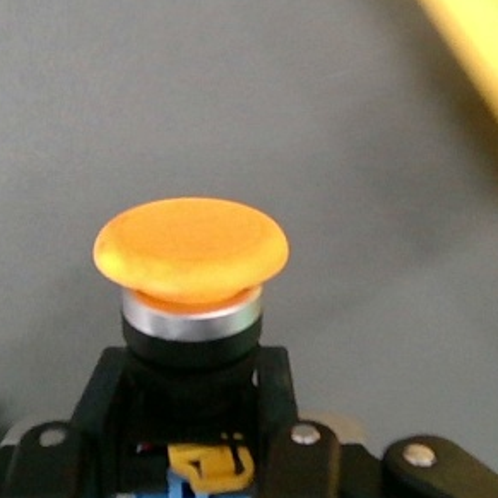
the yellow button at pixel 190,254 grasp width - 38 mm
